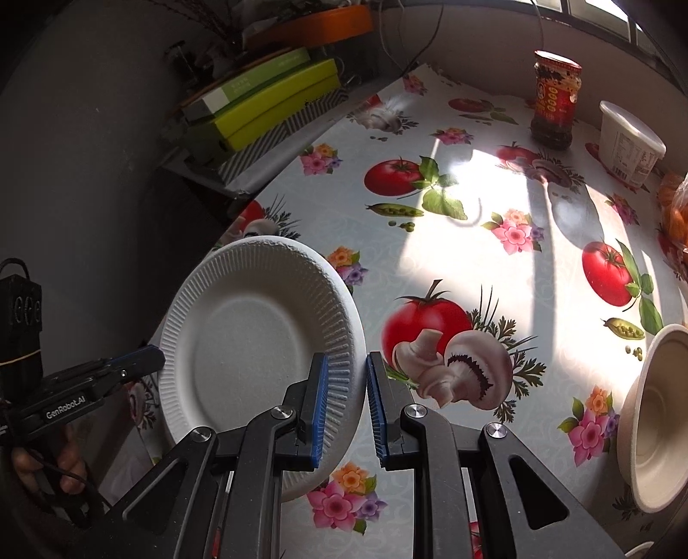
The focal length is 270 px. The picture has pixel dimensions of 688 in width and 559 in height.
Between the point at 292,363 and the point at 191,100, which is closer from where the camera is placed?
the point at 292,363

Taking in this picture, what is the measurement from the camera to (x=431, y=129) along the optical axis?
0.309m

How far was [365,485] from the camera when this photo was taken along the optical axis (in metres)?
0.139

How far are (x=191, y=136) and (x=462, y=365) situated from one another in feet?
1.997

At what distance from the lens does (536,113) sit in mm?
223

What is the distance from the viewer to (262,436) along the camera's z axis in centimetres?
6.7

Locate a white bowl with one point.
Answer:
(653, 417)

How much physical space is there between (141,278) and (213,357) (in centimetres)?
98.2

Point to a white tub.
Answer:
(629,145)

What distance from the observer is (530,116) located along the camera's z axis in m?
0.285

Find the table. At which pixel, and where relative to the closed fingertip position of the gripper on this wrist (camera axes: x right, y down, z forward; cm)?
(450, 257), offset (8.7, -6.5, 7.4)

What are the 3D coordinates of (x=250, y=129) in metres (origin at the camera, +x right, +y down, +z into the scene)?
(-0.155, -0.271, 0.360)

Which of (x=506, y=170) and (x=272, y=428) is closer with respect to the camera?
(x=272, y=428)

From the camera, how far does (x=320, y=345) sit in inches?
5.49

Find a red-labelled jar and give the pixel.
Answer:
(554,99)

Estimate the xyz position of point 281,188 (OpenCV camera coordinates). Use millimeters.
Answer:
(-75, -128, 301)

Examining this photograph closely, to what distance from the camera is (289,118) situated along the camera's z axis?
393 mm

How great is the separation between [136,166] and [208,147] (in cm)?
55.5

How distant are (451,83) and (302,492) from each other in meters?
0.630

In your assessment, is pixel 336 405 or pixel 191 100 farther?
pixel 191 100

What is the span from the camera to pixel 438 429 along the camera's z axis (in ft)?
0.229
